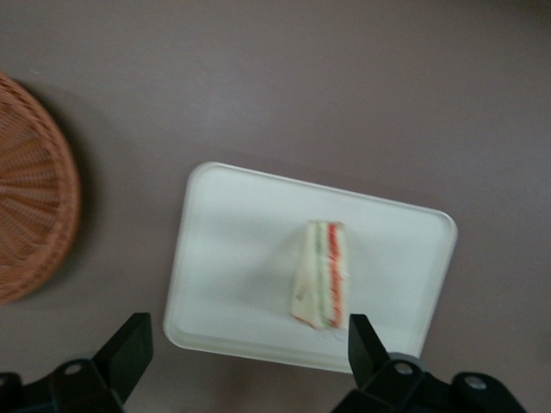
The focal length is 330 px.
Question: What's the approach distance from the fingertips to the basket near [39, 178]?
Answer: 0.264 m.

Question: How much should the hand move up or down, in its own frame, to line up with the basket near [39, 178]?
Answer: 0.050 m up.

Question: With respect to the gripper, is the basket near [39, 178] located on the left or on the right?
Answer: Left.

